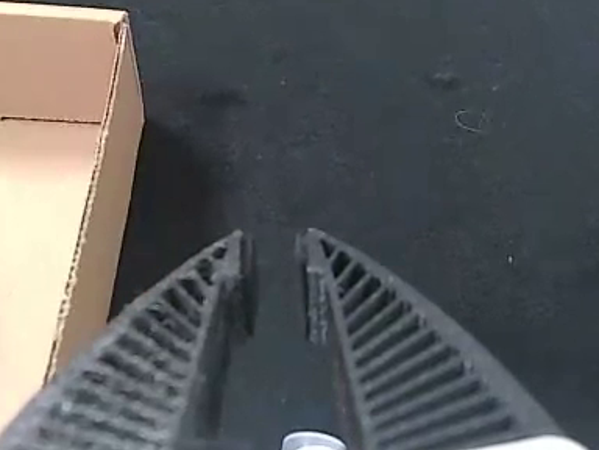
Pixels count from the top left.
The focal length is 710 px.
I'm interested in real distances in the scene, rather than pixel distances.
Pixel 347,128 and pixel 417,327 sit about 16.1 cm from each other.
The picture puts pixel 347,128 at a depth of 26.5 cm.
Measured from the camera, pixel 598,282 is 23.6 cm away.
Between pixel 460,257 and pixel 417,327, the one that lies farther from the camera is pixel 460,257.
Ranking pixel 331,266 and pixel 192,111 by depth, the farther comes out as pixel 192,111.
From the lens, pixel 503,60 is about 28.8 cm away.
